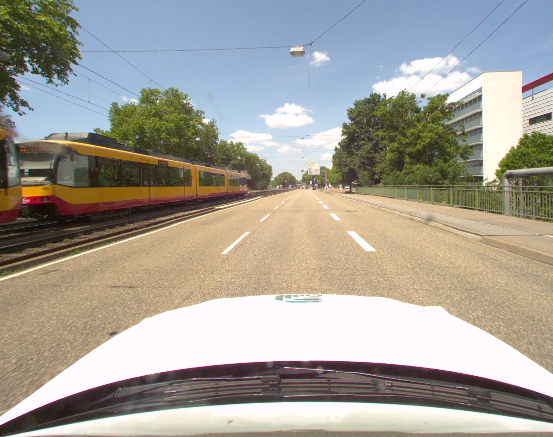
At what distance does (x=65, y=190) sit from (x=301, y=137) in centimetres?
3098

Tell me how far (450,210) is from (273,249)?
35.6ft

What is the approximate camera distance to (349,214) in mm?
14831

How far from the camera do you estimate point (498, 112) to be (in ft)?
179

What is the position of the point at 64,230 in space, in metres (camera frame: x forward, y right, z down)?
(11.12, -7.60, 0.37)

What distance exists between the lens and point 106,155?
13487 mm

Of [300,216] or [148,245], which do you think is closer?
[148,245]

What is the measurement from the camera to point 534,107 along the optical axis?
62359 millimetres

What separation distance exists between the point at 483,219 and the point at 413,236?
13.5 ft

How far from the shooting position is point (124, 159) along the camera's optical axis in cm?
1479

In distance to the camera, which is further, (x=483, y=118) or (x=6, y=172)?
(x=483, y=118)

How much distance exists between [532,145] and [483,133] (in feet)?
88.4

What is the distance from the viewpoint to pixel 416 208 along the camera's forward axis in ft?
50.5

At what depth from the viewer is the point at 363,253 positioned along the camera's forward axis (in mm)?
6327

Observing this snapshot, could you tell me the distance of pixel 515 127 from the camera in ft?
179

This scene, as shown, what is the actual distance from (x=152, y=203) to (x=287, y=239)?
12.0m

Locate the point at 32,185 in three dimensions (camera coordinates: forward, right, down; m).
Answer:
(10.11, -8.05, -1.13)

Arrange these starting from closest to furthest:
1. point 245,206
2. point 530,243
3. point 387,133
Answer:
1. point 530,243
2. point 245,206
3. point 387,133

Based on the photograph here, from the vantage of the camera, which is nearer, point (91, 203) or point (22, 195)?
point (22, 195)

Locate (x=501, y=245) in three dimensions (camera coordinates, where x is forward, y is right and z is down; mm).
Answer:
(6690, 5387, 633)

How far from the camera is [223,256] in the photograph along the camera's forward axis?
6526mm

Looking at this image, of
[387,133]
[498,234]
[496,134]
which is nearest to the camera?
[498,234]

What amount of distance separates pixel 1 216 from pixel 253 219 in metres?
8.15
